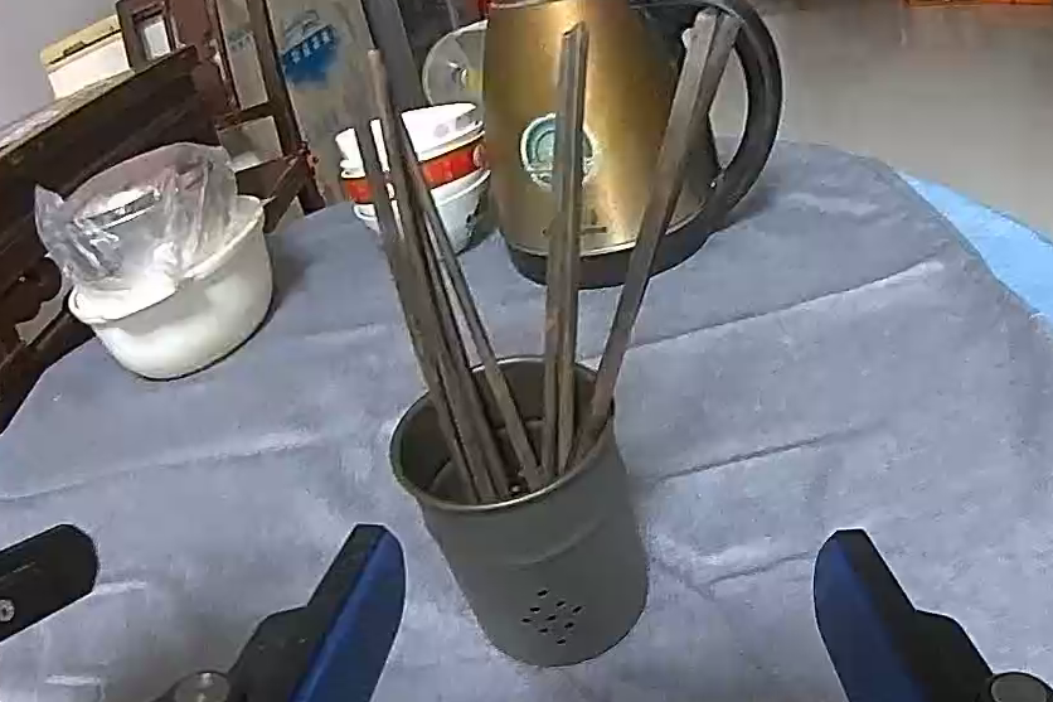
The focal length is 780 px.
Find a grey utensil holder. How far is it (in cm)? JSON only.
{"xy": [551, 566], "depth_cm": 25.5}
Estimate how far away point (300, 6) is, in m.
2.002
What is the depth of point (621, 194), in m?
0.495
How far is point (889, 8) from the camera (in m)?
3.526
